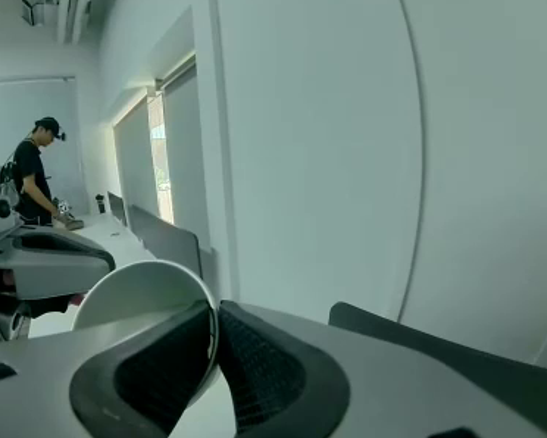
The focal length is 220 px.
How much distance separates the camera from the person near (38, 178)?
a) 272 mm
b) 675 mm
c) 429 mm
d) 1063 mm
d) 1063 mm
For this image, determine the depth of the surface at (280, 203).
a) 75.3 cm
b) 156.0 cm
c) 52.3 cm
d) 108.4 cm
c) 52.3 cm
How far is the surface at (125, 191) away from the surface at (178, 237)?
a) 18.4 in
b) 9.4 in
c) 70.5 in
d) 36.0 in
c) 70.5 in
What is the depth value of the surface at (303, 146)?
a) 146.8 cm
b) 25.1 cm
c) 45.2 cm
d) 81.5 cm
c) 45.2 cm
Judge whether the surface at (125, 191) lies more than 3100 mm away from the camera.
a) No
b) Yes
a) No
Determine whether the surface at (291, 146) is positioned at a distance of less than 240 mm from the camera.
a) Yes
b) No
b) No
